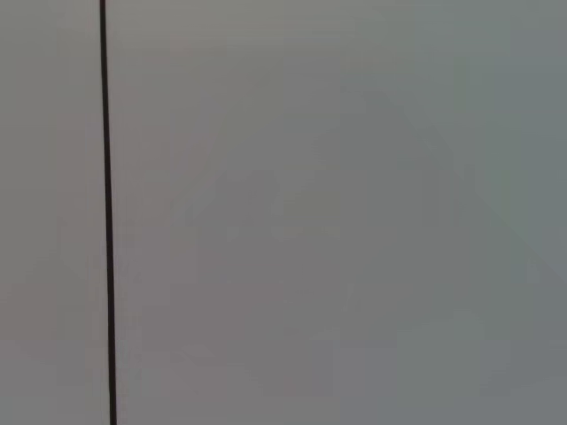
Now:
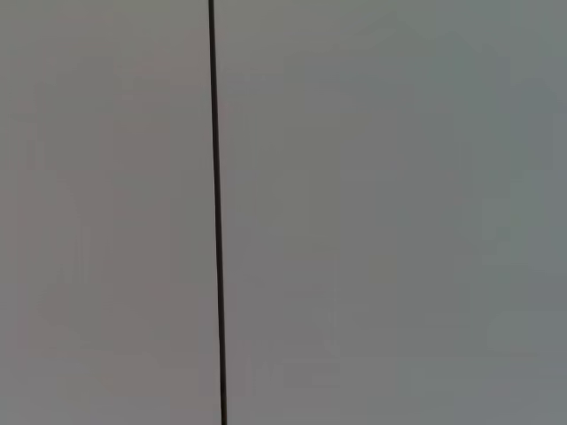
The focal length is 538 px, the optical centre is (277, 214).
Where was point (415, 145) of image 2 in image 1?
[317, 248]
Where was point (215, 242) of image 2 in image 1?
[107, 356]
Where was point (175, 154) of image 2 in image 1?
[64, 262]
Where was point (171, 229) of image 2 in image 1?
[57, 344]
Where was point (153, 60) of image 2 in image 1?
[42, 165]
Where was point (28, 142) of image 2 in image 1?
out of view
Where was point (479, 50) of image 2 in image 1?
[376, 155]
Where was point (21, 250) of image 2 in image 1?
out of view
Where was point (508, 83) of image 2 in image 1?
[405, 186]
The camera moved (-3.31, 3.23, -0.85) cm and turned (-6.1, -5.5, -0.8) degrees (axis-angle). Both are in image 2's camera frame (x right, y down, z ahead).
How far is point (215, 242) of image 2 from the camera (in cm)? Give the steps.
In image 1: (107, 356)
Lens distortion: small
Corrected for the turn = (107, 356) rotated by (6.1, 5.5, 0.8) degrees = (164, 292)
Shift in x = 164 - 215 = -51 px
Pixels from centre = 164 - 277 = -113 px
Depth = (focal length · move right - pixels from centre · move ahead) / shift = (538 · (-3.31) - (-113) · (-0.85)) / (-51) = (-1780.78 - 96.05) / (-51) = -1876.83 / (-51) = 36.8 cm
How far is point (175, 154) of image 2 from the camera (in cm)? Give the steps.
In image 1: (64, 262)
Lens distortion: small
Corrected for the turn = (64, 262) rotated by (6.1, 5.5, 0.8) degrees = (122, 201)
Shift in x = 122 - 175 = -53 px
Pixels from centre = 122 - 277 = -155 px
Depth = (focal length · move right - pixels from centre · move ahead) / shift = (538 · (-3.31) - (-155) · (-0.85)) / (-53) = (-1780.78 - 131.75) / (-53) = -1912.53 / (-53) = 36.1 cm
